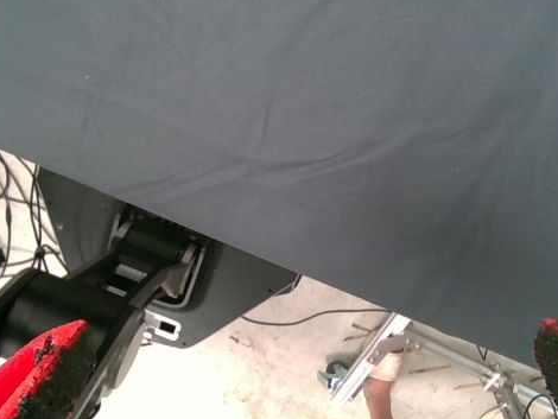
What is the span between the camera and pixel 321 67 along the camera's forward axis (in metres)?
0.260

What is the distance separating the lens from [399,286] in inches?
12.09

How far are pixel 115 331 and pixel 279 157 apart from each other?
1.048 ft

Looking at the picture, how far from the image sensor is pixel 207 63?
0.263 m

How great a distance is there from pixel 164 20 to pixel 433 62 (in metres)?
0.153

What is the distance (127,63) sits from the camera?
266mm

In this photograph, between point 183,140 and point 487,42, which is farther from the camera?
point 183,140

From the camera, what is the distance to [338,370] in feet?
4.279

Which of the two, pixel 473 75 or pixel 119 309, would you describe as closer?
pixel 473 75

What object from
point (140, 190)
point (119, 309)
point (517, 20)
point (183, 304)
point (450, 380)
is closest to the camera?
point (517, 20)

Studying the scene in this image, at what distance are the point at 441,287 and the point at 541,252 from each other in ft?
0.218

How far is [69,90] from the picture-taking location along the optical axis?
0.273 metres

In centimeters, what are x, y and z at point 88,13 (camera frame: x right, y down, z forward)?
(-10.8, -11.1, 25.7)

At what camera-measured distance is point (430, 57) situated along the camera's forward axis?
0.253 m

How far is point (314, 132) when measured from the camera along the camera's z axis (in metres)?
0.275

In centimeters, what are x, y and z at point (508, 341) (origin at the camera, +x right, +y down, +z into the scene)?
(15.9, 9.1, 31.2)

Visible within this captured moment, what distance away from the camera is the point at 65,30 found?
261mm

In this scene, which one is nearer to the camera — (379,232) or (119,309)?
(379,232)

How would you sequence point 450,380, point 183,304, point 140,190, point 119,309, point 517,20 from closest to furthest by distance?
1. point 517,20
2. point 140,190
3. point 119,309
4. point 183,304
5. point 450,380

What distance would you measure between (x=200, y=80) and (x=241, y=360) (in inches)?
46.02

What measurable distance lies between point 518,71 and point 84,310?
0.482 m

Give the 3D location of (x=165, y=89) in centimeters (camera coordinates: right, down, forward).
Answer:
(-6.7, -7.1, 27.0)

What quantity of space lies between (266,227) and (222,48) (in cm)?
11.3
